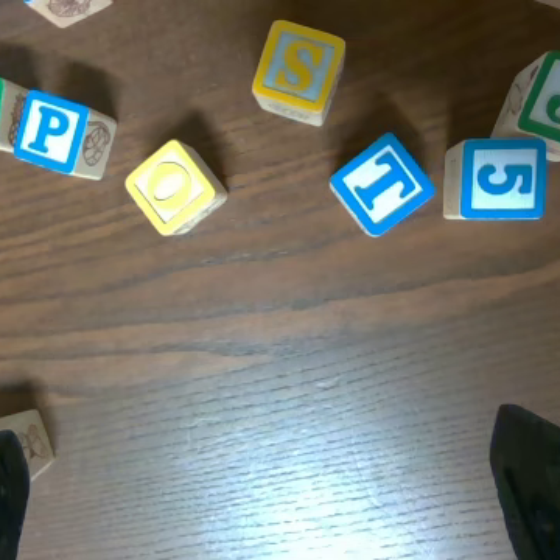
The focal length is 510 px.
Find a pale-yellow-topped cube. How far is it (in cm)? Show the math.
Pixel: (176, 189)
Edge pixels: (149, 157), (200, 220)
Apparent span = sqrt((200 - 149)^2 + (220 - 157)^2) = 81 px
True span: about 3.3 cm
Depth = focal length * true span / apparent span = 510 * 3.3 / 81 = 20.8 cm
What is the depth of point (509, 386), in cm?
22.5
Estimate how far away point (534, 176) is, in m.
0.186
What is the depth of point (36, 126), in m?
0.217
